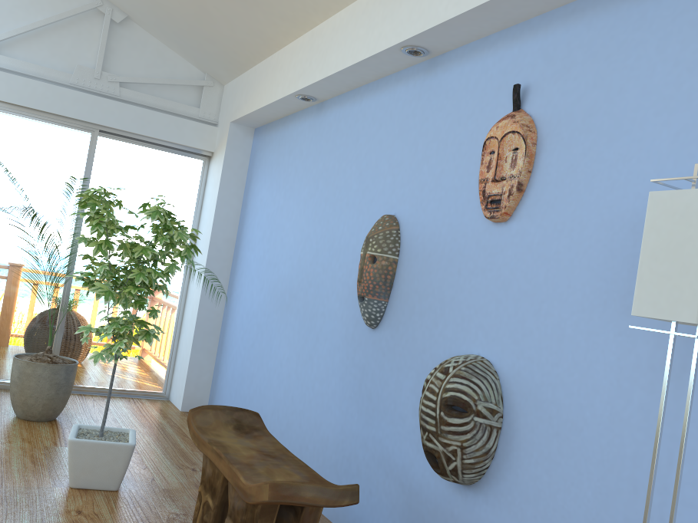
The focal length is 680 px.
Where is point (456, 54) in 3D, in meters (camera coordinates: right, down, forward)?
(0.46, -0.89, 2.93)

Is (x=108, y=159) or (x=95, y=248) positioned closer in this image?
(x=95, y=248)

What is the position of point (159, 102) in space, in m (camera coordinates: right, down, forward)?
(-1.46, -1.23, 5.22)

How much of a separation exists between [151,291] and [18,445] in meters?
1.17

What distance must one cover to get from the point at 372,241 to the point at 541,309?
1.04m

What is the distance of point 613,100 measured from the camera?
2.12 metres

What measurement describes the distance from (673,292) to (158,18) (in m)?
4.34

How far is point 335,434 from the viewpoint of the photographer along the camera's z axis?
3322 millimetres

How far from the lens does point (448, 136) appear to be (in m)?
2.89

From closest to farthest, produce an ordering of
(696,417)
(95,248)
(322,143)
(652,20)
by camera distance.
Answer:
(696,417)
(652,20)
(95,248)
(322,143)

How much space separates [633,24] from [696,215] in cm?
85

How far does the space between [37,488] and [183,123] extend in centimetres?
307

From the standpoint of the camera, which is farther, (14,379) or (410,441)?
(14,379)

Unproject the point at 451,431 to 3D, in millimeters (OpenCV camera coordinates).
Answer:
(349, 577, 2316)

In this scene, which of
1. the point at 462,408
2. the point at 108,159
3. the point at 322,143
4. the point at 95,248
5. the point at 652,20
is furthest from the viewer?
the point at 108,159

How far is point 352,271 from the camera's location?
3449mm

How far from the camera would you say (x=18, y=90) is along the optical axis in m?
4.72

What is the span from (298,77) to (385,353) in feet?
6.03

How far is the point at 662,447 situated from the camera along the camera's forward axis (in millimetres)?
1784

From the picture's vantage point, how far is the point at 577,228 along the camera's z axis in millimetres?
2166

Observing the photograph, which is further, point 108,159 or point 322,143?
point 108,159

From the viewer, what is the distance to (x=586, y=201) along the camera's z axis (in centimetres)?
215

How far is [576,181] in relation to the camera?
7.22 feet
